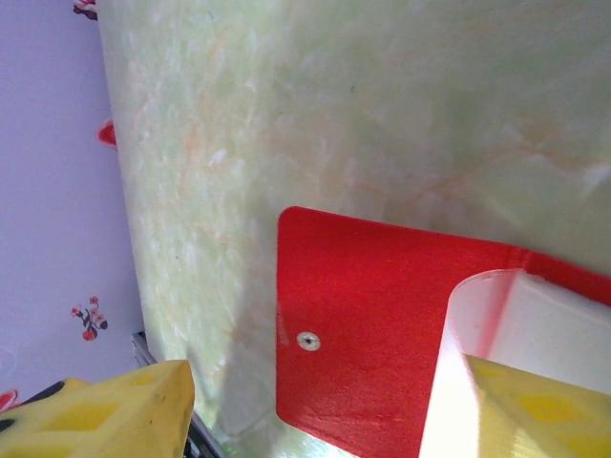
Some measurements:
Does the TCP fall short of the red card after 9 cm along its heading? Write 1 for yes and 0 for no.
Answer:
0
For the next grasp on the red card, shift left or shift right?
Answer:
Right
